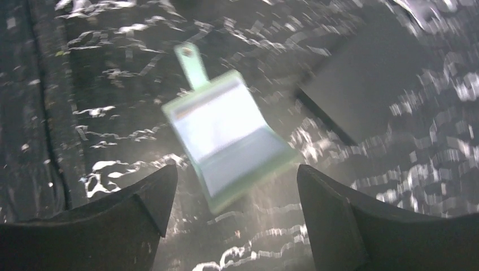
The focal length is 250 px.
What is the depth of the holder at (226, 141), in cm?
29.2
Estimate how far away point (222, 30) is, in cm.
31.3
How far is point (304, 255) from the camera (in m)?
0.30
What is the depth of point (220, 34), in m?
0.31
